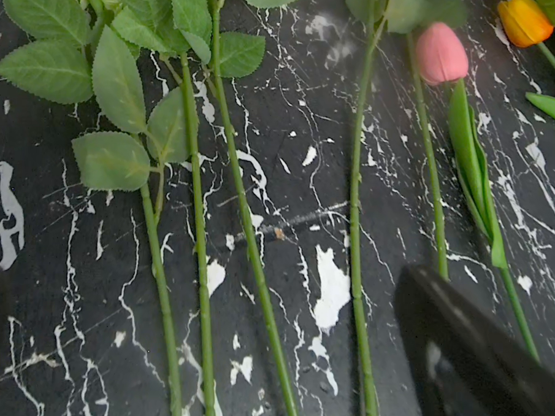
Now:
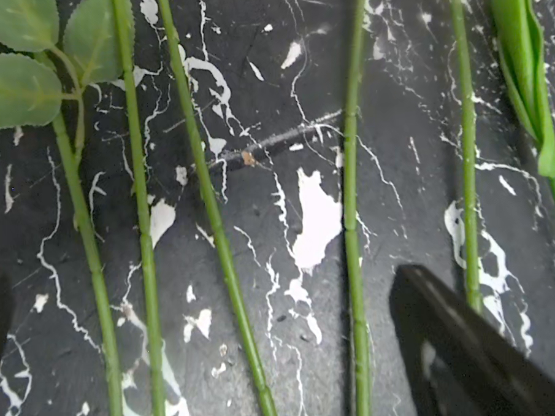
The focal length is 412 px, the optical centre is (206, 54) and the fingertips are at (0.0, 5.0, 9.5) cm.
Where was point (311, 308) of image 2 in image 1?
[329, 364]
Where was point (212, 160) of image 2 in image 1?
[254, 232]
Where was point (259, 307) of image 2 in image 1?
[289, 358]
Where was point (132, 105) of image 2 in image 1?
[197, 181]
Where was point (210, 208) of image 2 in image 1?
[256, 270]
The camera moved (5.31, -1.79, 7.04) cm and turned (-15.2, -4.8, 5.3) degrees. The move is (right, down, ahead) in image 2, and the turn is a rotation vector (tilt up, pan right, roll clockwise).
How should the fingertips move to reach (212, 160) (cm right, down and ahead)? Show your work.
Match in image 1: (254, 232)
Lens distortion: small
Corrected for the turn = (254, 232) rotated by (15.2, 4.8, -5.3) degrees = (295, 108)
Shift in x = 295 − 212 = 83 px
Pixels from centre = 295 − 206 = 89 px
Depth = (focal length × move right − pixels from centre × move ahead) ÷ shift = (412 × 5.31 − 89 × 7.04) ÷ 83 = (2187.72 − 626.56) ÷ 83 = 1561.16 ÷ 83 = 18.8 cm
Right of the camera ≈ 0.3 cm
Down from the camera ≈ 4.5 cm
Offset = (right, down, depth) − fingertips = (0.3, 4.5, 18.8) − (0.0, 5.0, 9.5) = (0.3, -0.5, 9.3) cm
Is that point where the fingertips would close? no
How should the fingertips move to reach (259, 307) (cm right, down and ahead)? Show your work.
Match in image 1: (289, 358)
Lens distortion: small
Corrected for the turn = (289, 358) rotated by (15.2, 4.8, -5.3) degrees = (332, 209)
Shift in y = 209 − 307 = -98 px
Pixels from centre = 209 − 54 = 155 px
Depth = (focal length × move down − pixels from centre × move ahead) ÷ shift = (412 × (-1.79) − 155 × 7.04) ÷ (-98) = (-737.48 − 1091.2) ÷ (-98) = -1828.68 ÷ (-98) = 18.7 cm
Right of the camera ≈ 2.4 cm
Down from the camera ≈ 10.8 cm
Offset = (right, down, depth) − fingertips = (2.4, 10.8, 18.7) − (0.0, 5.0, 9.5) = (2.4, 5.8, 9.2) cm
Is that point where the fingertips would close? no
